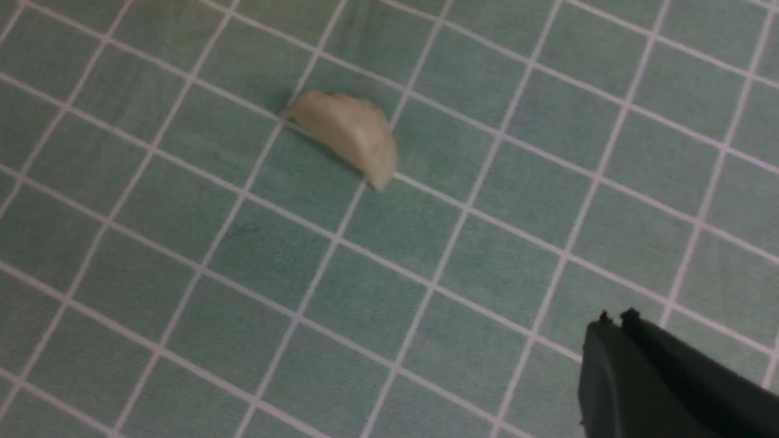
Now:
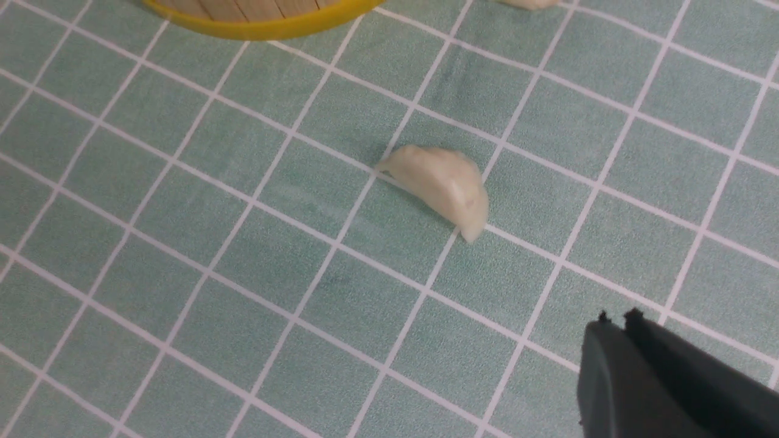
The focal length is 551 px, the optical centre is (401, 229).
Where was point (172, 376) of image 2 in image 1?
[75, 329]
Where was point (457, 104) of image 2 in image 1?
[365, 51]
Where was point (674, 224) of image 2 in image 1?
[570, 170]
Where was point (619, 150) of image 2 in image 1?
[521, 99]
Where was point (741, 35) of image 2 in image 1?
out of view
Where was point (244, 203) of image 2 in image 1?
[144, 151]
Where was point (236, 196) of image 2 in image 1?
[135, 143]
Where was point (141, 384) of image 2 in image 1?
[41, 340]
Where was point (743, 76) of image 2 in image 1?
[631, 28]
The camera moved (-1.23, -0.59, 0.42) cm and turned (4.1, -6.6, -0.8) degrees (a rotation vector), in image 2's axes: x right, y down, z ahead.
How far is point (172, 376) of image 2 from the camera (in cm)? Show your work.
In image 1: (75, 329)
Lens distortion: small
With the camera's turn undone = (75, 329) rotated by (-4.1, 6.6, 0.8) degrees = (150, 359)
Shift in x = 150 - 172 = -22 px
Pixels from centre = 150 - 401 = -251 px
Depth = (focal length * move right - pixels from centre * move ahead) / shift = (551 * (-1.23) - (-251) * 0.42) / (-22) = (-677.73 - (-105.42)) / (-22) = -572.31 / (-22) = 26.0 cm
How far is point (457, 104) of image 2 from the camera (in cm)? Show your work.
In image 1: (365, 51)
Lens distortion: small
With the camera's turn undone = (365, 51) rotated by (-4.1, 6.6, 0.8) degrees = (431, 94)
Shift in x = 431 - 457 = -26 px
Pixels from centre = 431 - 401 = 30 px
Depth = (focal length * move right - pixels from centre * move ahead) / shift = (551 * (-1.23) - 30 * 0.42) / (-26) = (-677.73 - 12.6) / (-26) = -690.33 / (-26) = 26.6 cm
